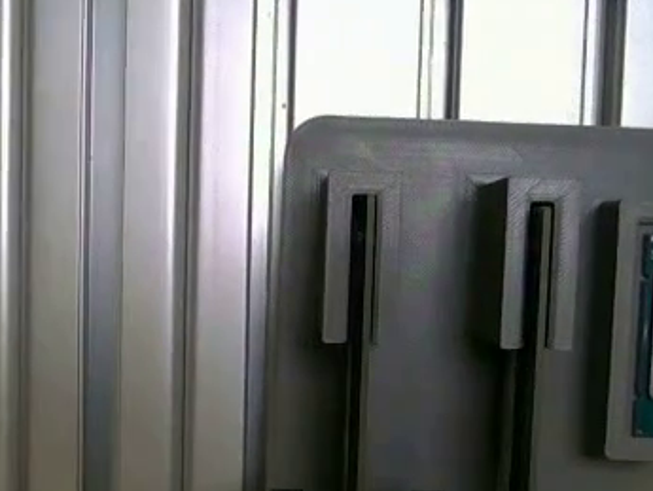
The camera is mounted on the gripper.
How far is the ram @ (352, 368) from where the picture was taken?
Maybe 17.0 cm.
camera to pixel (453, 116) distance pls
The depth is 18.6 cm.
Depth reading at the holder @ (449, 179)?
Maybe 17.7 cm.
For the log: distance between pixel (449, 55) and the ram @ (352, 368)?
8.0 cm
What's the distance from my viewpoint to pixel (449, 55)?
18.8 cm, roughly.
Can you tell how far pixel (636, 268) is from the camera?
It's roughly 16.8 cm from the lens.
